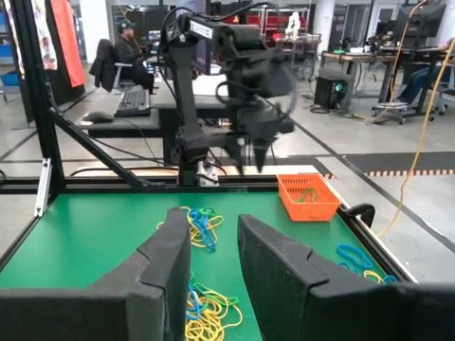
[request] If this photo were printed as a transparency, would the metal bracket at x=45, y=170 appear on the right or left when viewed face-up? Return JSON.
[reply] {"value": "left"}
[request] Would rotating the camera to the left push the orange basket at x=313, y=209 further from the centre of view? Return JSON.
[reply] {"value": "yes"}
